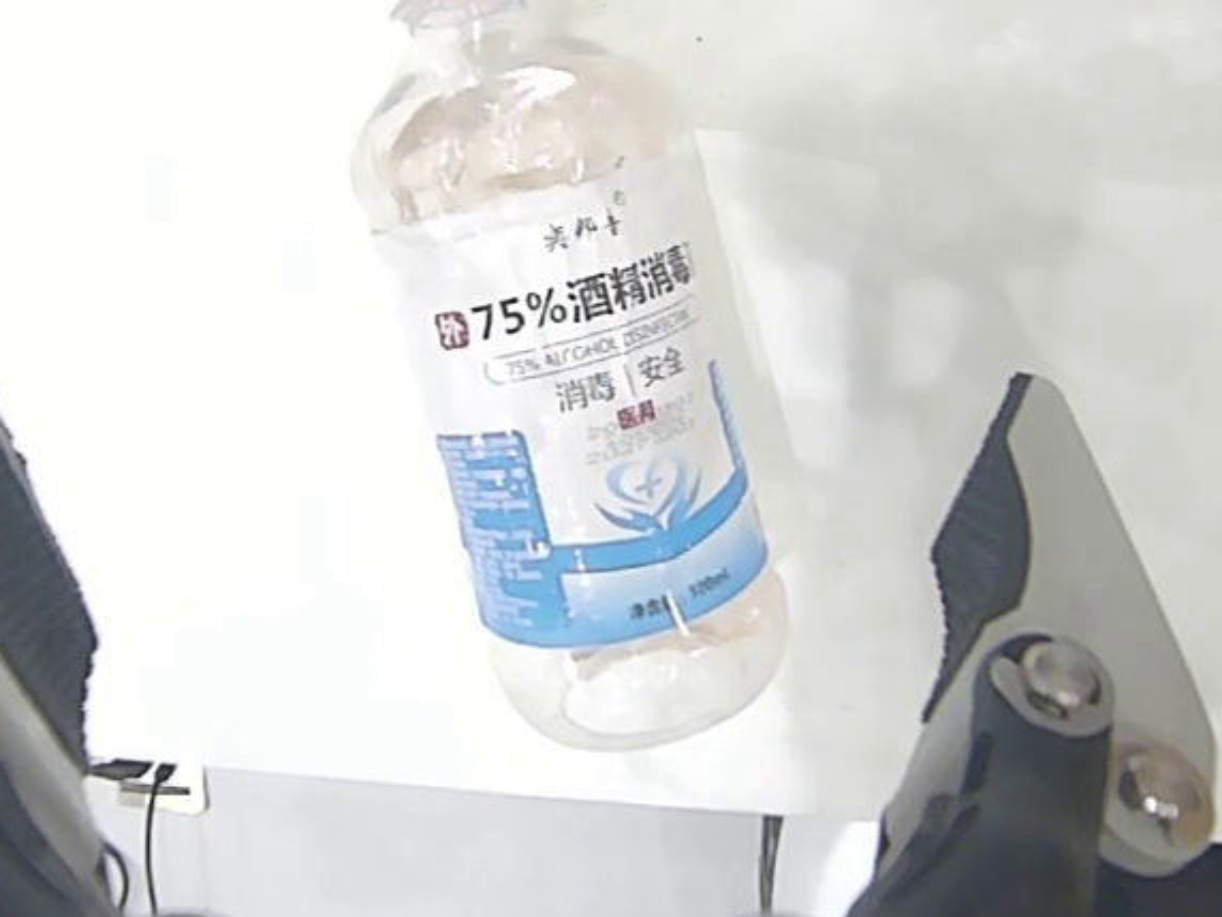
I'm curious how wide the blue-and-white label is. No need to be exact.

approx. 6 cm

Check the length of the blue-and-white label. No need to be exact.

approx. 9 cm

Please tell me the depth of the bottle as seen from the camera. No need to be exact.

approx. 18 cm

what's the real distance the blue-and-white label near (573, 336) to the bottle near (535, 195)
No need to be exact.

approx. 3 cm

